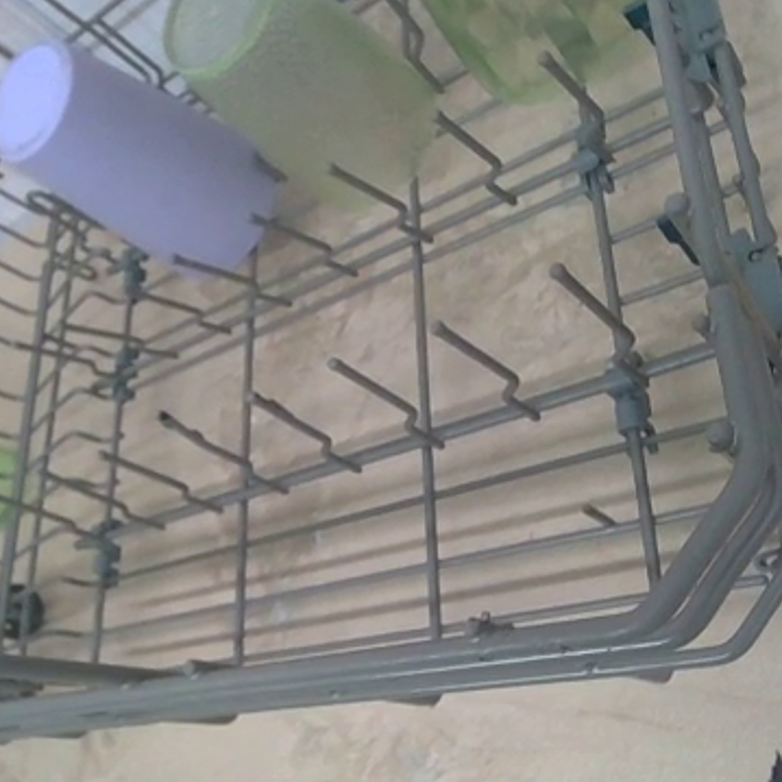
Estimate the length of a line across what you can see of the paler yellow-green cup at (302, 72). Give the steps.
True size ≈ 6.7 cm
Edges: (247, 137), (352, 14)
Apparent size = √((352 − 247)² + (137 − 14)²) = 162 px
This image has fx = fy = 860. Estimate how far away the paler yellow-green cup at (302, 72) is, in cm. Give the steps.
Distance = focal length × true size / apparent size = 860 × 6.7 / 162 = 35.6 cm
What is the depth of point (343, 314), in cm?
46.9
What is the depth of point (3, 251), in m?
0.778
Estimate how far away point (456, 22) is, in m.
0.339
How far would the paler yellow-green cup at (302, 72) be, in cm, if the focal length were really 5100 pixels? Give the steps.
Distance = focal length × true size / apparent size = 5100 × 6.7 / 162 = 210.9 cm
